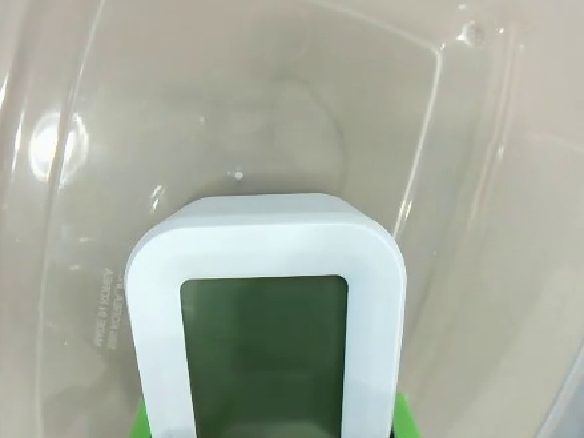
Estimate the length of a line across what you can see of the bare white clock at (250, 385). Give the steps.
Real size: about 6.0 cm
Endpoints: (144, 388), (395, 383)
Size in the image = sqrt((395 - 144)^2 + (388 - 383)^2) = 251 px
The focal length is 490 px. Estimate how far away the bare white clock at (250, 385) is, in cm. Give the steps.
Distance = focal length * real size / size in the image = 490 * 6.0 / 251 = 11.7 cm
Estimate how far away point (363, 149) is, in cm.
15.4
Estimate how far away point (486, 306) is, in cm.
17.8
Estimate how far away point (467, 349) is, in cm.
18.4
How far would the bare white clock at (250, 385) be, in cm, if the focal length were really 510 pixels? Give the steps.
Distance = focal length * real size / size in the image = 510 * 6.0 / 251 = 12.2 cm
